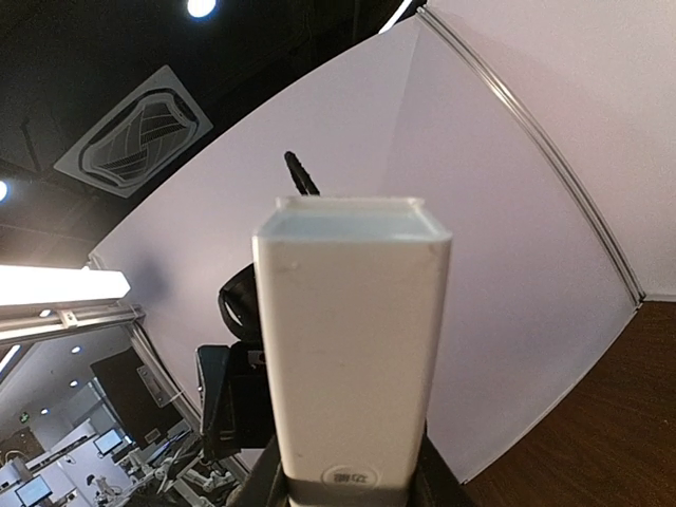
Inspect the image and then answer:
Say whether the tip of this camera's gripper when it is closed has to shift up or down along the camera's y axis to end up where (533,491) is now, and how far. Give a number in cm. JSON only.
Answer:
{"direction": "down", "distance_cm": 37.5}

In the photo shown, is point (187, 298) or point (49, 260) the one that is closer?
point (187, 298)

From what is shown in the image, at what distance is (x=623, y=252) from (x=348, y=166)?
71.8cm

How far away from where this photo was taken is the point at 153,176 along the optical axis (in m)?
2.618

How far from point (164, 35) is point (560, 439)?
8.508 ft

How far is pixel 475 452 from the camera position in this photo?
0.671 metres

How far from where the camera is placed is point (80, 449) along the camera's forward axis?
8.797 ft

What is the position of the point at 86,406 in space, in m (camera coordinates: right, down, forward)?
(-2.956, 1.785, 3.125)

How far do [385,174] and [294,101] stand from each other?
0.859 feet

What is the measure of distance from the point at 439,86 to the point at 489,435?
807mm

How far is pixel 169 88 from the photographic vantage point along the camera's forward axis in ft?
6.291

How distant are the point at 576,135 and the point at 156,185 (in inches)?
117.85

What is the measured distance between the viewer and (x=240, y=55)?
236.1 cm

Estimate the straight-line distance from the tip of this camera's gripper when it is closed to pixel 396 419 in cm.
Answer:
4.2

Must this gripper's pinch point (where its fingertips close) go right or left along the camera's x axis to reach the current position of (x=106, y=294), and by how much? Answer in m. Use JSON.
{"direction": "left", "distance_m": 0.425}

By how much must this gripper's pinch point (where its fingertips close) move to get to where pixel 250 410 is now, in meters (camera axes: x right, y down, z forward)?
(-0.056, 0.040, 0.102)

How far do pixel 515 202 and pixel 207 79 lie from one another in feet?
8.012

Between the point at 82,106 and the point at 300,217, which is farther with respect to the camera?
the point at 82,106

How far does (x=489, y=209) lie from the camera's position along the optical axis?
2.426 ft

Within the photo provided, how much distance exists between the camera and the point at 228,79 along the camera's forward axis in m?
2.510

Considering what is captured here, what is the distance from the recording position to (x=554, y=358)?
701mm

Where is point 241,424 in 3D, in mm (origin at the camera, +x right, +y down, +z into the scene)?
(-59, 101, 187)

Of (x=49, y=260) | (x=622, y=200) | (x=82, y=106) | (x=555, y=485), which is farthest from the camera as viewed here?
(x=49, y=260)

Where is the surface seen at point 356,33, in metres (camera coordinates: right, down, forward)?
(0.124, -1.992, 2.873)

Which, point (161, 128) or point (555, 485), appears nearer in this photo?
point (555, 485)

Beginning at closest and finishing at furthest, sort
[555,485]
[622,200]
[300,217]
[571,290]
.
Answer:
[300,217]
[555,485]
[622,200]
[571,290]

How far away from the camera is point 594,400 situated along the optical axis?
561 millimetres
